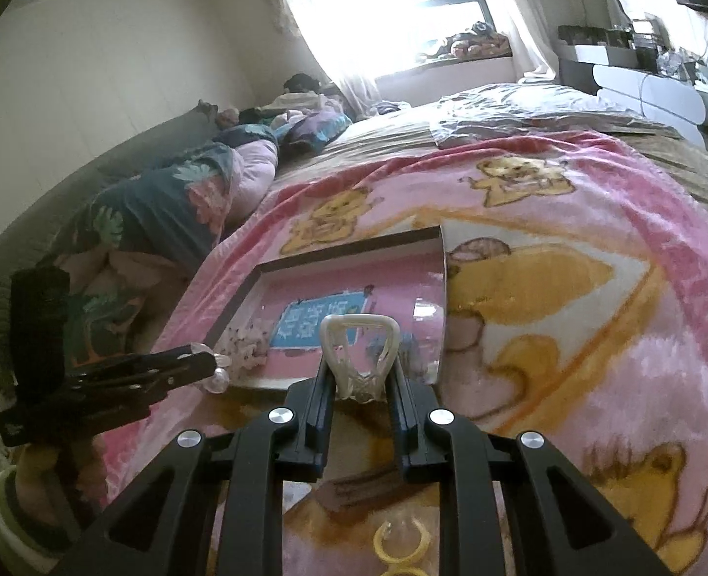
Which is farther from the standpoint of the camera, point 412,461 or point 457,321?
point 457,321

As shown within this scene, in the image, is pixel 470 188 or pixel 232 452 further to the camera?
pixel 470 188

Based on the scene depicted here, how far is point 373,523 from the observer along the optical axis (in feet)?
0.539

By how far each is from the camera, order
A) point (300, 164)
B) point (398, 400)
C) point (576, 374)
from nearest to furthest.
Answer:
point (398, 400) → point (576, 374) → point (300, 164)

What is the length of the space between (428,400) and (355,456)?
0.544ft

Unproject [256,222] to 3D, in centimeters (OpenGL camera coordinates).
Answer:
(-24.4, 16.4, -71.5)

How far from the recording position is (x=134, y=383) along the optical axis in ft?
0.453

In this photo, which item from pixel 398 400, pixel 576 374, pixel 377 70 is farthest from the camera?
pixel 377 70

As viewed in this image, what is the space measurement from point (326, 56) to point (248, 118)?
100.4cm

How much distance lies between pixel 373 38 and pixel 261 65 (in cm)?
111.2

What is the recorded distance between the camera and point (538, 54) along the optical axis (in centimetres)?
152.4

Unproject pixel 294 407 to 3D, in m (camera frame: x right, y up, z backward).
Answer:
(-0.019, -0.037, -0.088)

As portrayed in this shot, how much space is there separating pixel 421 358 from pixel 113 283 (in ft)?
2.406

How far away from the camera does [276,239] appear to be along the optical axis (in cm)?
62.7

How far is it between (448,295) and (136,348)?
0.648 m

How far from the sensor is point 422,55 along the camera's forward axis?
6.977 ft

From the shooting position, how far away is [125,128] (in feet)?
4.205

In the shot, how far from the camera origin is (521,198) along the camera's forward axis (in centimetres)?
40.1

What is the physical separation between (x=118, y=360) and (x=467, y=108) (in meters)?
1.304

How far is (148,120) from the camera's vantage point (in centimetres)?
143.6

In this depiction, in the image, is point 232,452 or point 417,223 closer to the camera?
point 232,452

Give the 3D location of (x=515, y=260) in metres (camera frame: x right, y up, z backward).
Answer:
(0.189, 0.031, -0.315)

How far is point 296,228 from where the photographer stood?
2.040 ft
